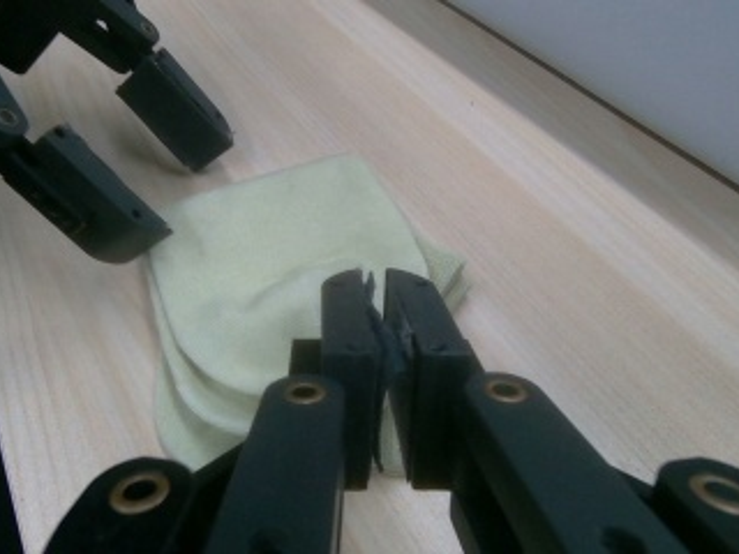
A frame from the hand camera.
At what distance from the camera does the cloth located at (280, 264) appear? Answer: ~15.9 cm.
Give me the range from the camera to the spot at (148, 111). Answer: ~17.5 cm.
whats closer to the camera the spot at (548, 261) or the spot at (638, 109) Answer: The spot at (548, 261).
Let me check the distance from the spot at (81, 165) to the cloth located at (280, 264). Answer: ~6.3 cm.
